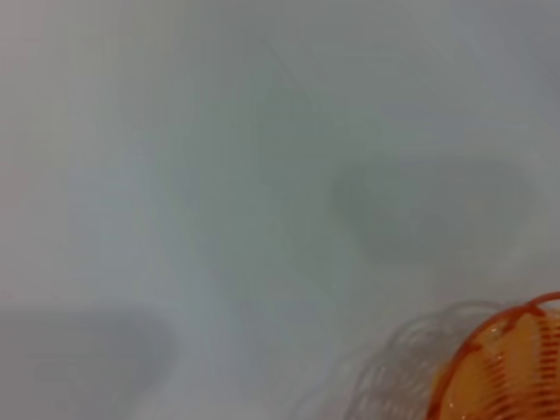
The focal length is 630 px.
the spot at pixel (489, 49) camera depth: 40.0 centimetres
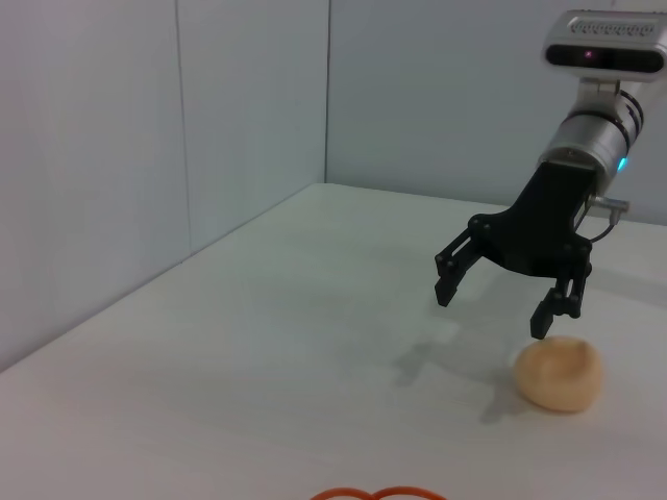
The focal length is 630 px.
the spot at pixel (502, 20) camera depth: 85.5 centimetres
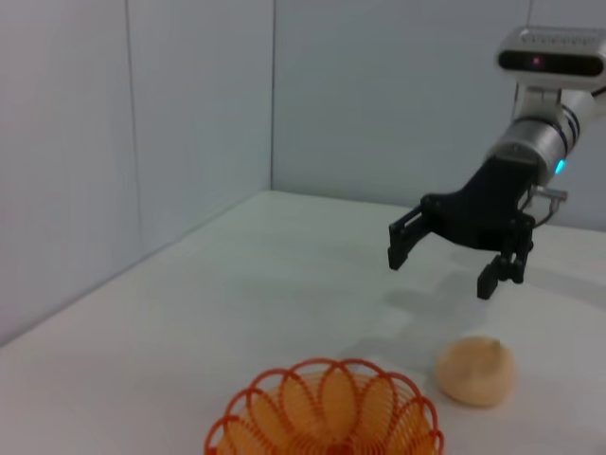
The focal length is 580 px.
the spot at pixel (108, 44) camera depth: 57.6 centimetres
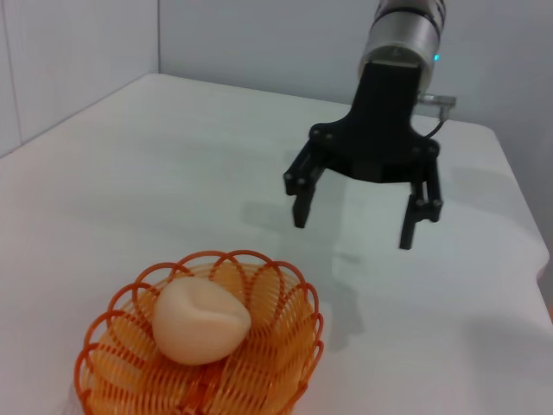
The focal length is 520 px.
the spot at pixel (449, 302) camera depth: 44.8 centimetres
